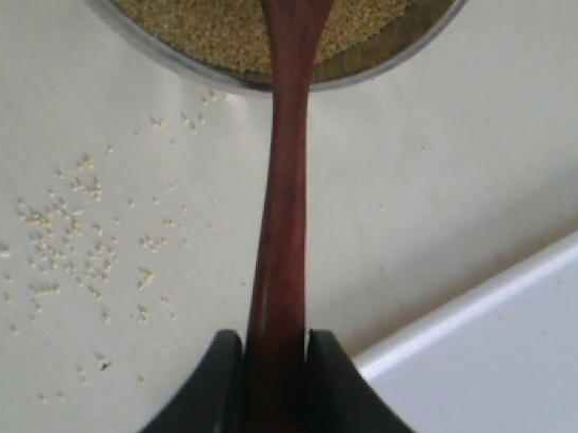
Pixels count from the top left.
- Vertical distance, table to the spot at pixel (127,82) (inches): 0
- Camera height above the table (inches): 8
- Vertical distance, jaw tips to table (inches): 4
